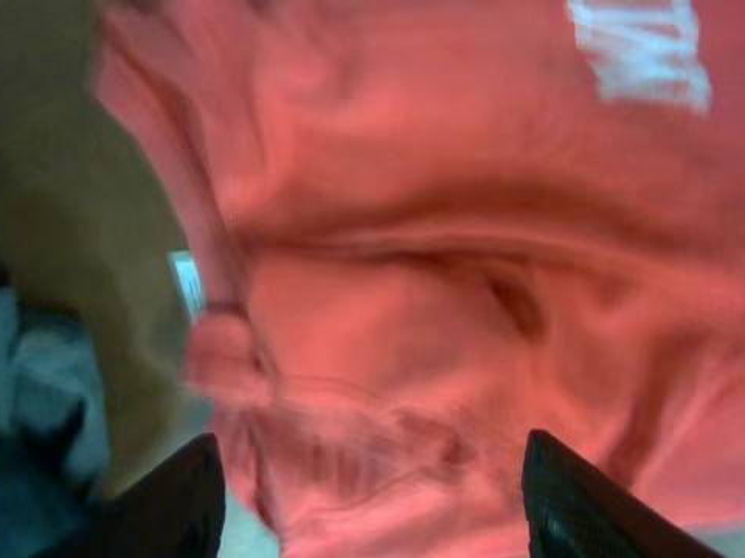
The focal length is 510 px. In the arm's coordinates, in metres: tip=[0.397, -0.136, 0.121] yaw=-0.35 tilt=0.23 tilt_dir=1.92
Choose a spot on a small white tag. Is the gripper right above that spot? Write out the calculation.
Small white tag: pixel (187, 273)
Where the gripper would land: (415, 291)
Error right in the picture ≈ -0.105 m
Error up in the picture ≈ -0.003 m
Picture right, in the arm's axes = (cos(yaw), sin(yaw)) = (cos(-0.35), sin(-0.35)) = (0.939, -0.343)
Picture up, in the arm's axes = (-sin(yaw), cos(yaw)) = (0.343, 0.939)
Move = error right × picture right + error up × picture up = -0.105 × (0.939, -0.343) + (-0.003) × (0.343, 0.939) = (-0.100, 0.033) m
New position = tip + move = (0.397, -0.136) + (-0.100, 0.033) = (0.297, -0.103) m
Distance to move = √((-0.100)² + 0.033²) = 0.105 m
Lined up (within 0.02 m)? 0.105 ≥ 0.02, so no
